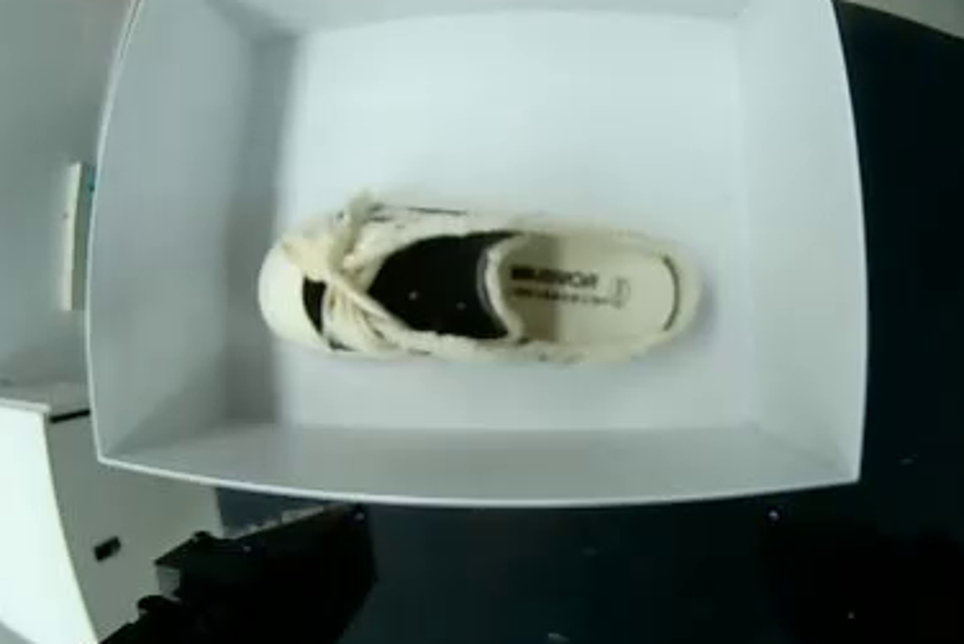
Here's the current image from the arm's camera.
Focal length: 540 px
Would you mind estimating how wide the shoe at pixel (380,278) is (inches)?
That'd be about 3 inches.
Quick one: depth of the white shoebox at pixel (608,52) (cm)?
The camera is 34 centimeters from the white shoebox at pixel (608,52).
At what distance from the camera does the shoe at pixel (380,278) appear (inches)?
I'd estimate 11 inches.
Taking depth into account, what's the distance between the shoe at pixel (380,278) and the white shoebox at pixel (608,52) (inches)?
Around 9 inches, point to point.
